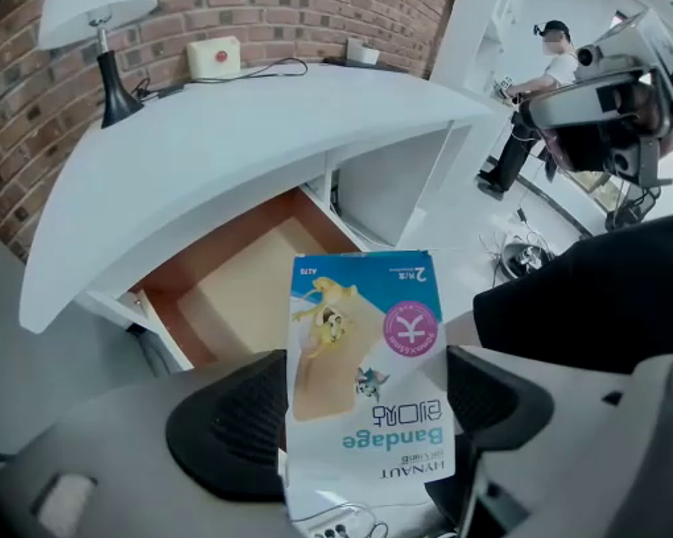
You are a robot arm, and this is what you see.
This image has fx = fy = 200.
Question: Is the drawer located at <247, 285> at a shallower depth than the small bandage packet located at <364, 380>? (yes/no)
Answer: No

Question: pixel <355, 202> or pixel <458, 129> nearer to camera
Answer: Pixel <458, 129>

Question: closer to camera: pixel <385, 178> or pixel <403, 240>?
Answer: Pixel <385, 178>

